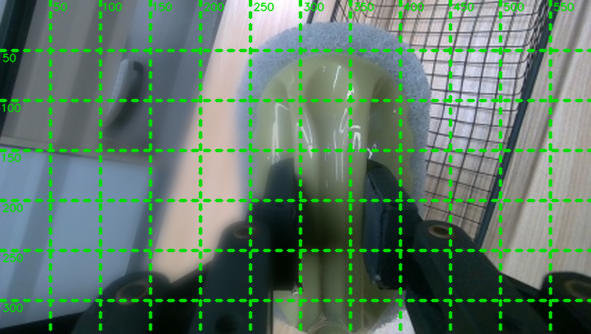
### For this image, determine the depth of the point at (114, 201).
The point at (114, 201) sits about 126.5 cm away.

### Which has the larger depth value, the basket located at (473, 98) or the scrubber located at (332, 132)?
The basket is further away.

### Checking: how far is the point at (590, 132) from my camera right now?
Approximately 21.0 cm.

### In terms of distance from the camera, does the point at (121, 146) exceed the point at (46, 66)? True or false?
True

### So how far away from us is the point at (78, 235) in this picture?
It's roughly 118.2 cm from the lens.

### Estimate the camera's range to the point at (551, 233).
21.5 cm, roughly.

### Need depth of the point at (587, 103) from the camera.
Estimated at 21.2 cm.

